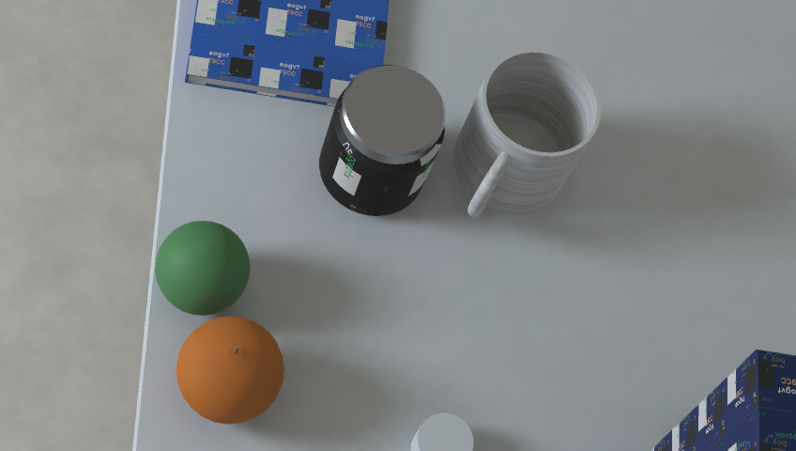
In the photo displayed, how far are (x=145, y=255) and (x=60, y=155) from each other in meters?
0.17

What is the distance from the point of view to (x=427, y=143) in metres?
1.19

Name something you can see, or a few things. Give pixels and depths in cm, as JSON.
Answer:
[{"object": "jar", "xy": [382, 140], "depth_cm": 118.7}]

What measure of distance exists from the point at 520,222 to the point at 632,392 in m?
0.15

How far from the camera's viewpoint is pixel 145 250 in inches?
79.73

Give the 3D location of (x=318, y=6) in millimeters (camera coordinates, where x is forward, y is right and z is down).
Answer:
(1325, -62, -172)

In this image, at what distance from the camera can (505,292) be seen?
126.4 cm

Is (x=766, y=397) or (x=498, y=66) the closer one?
(x=766, y=397)

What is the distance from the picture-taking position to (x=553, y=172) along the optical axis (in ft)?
4.06

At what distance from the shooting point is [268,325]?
47.92 inches

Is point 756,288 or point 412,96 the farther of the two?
point 756,288

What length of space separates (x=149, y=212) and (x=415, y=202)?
827 mm

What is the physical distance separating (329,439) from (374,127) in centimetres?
22.2

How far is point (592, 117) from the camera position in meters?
1.24

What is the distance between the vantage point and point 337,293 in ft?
4.06

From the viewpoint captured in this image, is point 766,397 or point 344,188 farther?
point 344,188

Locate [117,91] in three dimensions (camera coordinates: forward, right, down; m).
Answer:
(2.109, -0.350, -0.167)

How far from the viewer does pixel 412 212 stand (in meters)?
1.28
